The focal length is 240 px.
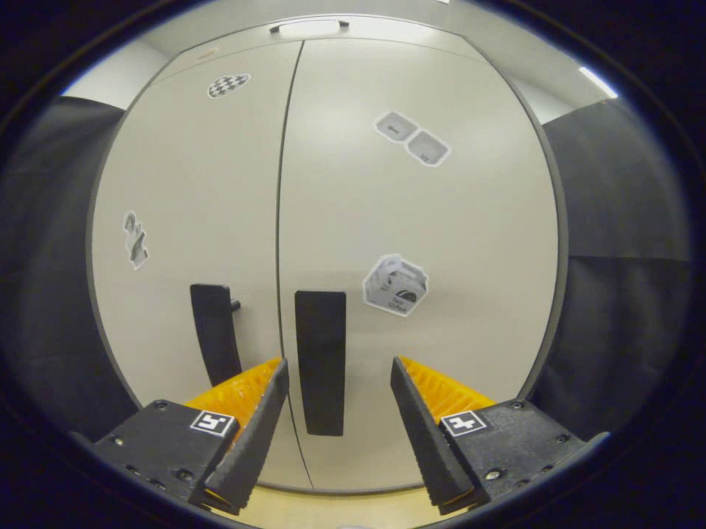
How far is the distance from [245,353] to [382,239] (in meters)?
0.138

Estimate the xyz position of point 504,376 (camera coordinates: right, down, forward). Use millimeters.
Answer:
(150, 115, 174)

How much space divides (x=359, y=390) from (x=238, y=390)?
109 millimetres

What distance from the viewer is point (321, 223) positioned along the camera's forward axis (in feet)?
0.512

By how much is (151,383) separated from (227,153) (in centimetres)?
27.3

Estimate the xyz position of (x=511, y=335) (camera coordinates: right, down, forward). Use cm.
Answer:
(14.0, 6.4, 16.9)

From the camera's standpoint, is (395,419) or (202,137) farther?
(395,419)

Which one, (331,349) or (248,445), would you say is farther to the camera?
(331,349)

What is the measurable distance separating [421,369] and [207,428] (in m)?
0.112

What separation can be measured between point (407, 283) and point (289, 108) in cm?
17.6

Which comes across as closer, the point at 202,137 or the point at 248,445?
the point at 248,445

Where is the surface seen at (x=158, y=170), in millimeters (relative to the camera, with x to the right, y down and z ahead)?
(-162, -99, 143)

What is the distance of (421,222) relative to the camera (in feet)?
0.522

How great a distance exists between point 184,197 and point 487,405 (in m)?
0.239

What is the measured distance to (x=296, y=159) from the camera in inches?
5.98

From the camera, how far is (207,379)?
0.161 metres

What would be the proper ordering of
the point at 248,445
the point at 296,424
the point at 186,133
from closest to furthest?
the point at 248,445, the point at 186,133, the point at 296,424

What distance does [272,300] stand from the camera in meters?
0.158

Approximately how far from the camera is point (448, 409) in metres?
0.078

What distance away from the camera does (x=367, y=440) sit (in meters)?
0.178

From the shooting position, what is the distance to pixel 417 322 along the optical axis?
165mm

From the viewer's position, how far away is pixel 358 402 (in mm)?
170

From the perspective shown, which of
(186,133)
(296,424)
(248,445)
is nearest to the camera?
(248,445)
